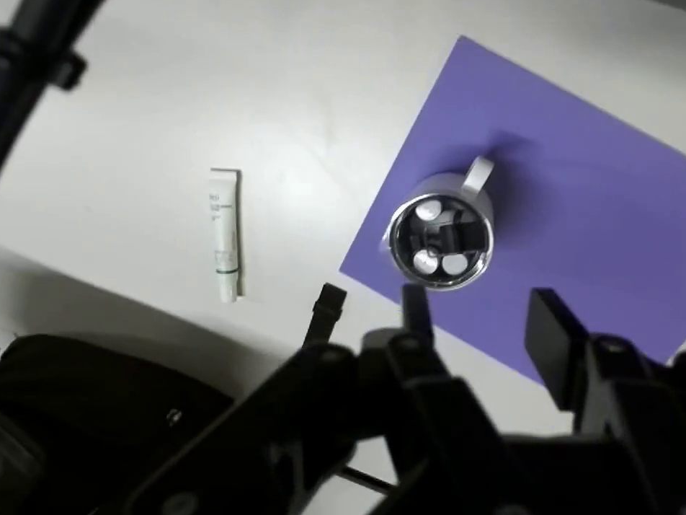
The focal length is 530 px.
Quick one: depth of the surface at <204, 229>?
59 centimeters

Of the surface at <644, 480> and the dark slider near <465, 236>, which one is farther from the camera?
the dark slider near <465, 236>

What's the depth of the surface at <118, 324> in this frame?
67 centimeters

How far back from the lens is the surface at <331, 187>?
54 centimeters

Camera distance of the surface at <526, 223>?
50 centimeters

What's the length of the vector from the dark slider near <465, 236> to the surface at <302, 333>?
25 centimeters

